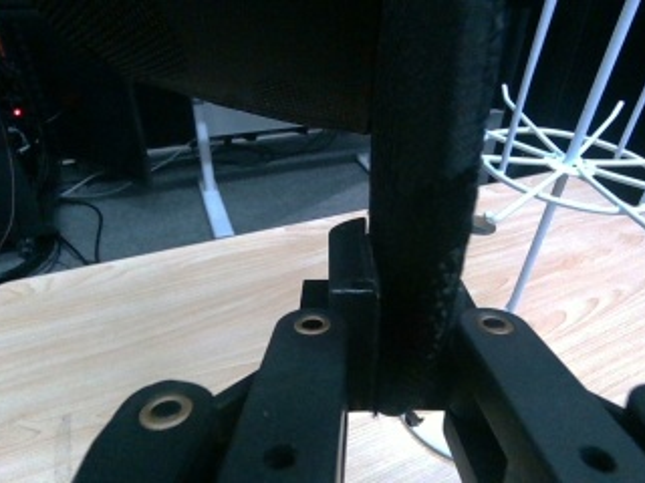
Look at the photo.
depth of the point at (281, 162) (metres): 2.04
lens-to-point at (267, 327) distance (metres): 0.41
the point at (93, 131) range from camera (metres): 1.66
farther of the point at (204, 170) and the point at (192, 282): point at (204, 170)
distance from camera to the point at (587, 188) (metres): 0.65
